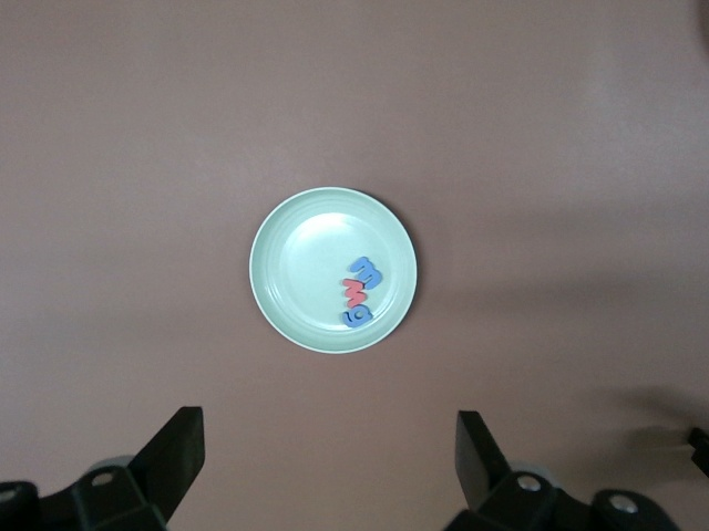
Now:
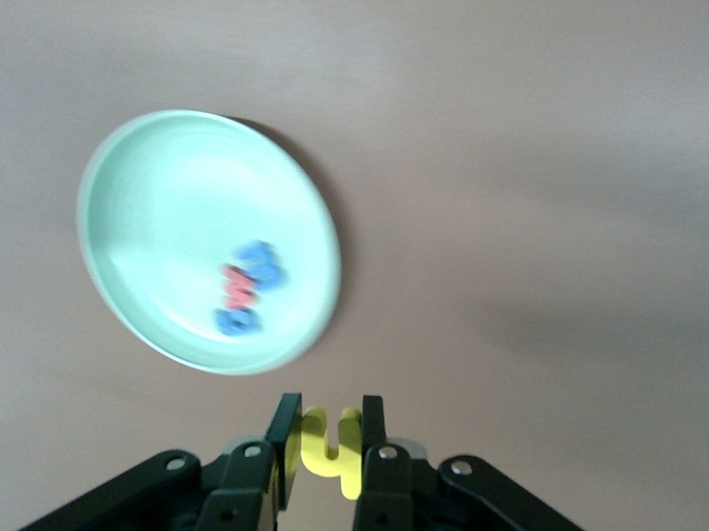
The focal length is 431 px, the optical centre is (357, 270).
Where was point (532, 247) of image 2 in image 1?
[523, 211]
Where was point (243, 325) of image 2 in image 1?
[361, 317]
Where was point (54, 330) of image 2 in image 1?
[225, 368]
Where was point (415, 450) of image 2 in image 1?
on the gripper
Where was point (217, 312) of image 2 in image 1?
[342, 313]
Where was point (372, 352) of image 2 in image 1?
[449, 309]
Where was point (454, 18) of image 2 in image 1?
[442, 106]
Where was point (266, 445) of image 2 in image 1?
on the gripper
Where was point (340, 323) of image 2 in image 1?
[424, 296]
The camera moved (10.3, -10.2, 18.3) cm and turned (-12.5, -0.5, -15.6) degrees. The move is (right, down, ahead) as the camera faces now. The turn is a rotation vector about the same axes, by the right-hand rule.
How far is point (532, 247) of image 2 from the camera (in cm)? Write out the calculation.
Match in image 1: (523, 211)
Lens distortion: small
Corrected for the turn = (523, 211) rotated by (12.5, 0.5, 15.6) degrees = (558, 163)
Shift in y = 163 − 247 = -84 px
Pixels from centre = 163 − 270 = -107 px
Depth = (focal length × move down − pixels from centre × move ahead) ÷ shift = (431 × (-10.2) − (-107) × 18.3) ÷ (-84) = (-4396.2 − (-1958.1)) ÷ (-84) = -2438.1 ÷ (-84) = 29.0 cm
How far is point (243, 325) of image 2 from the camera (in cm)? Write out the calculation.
Match in image 1: (361, 317)
Lens distortion: small
Corrected for the turn = (361, 317) rotated by (12.5, 0.5, 15.6) degrees = (365, 224)
Shift in x = 365 − 243 = 122 px
Pixels from centre = 365 − 357 = 8 px
Depth = (focal length × move right − pixels from centre × move ahead) ÷ shift = (431 × 10.3 − 8 × 18.3) ÷ 122 = (4439.3 − 146.4) ÷ 122 = 4292.9 ÷ 122 = 35.2 cm
